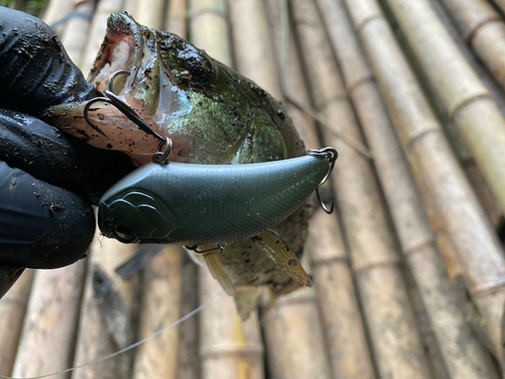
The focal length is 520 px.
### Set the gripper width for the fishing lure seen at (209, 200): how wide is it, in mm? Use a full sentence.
A grasp on the fishing lure seen at (209, 200) requires a jaw opening of about 21 mm.

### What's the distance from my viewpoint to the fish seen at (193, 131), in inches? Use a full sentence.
The distance between the lens and the fish seen at (193, 131) is 5.9 in.

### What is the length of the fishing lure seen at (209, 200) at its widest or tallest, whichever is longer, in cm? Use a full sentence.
Taking its longest dimension, the fishing lure seen at (209, 200) measures about 6.3 cm.

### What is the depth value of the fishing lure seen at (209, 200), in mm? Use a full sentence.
The fishing lure seen at (209, 200) appears at a camera distance of 138 mm.

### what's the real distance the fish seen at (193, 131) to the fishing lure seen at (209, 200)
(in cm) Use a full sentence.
As the crow flies, the fish seen at (193, 131) to the fishing lure seen at (209, 200) is 2.4 cm.

